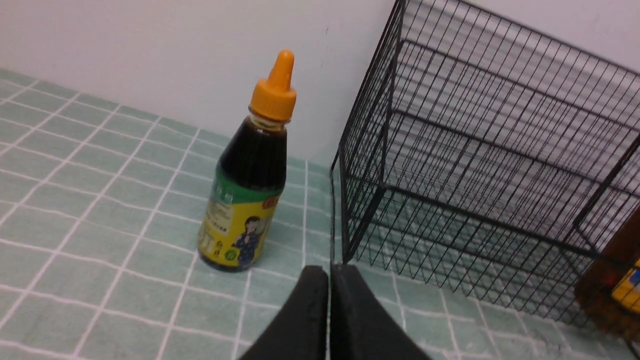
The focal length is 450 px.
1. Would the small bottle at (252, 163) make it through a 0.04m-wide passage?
Nope.
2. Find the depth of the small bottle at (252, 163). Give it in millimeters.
339mm.
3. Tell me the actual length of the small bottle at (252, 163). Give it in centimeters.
Roughly 18.6cm at its longest.
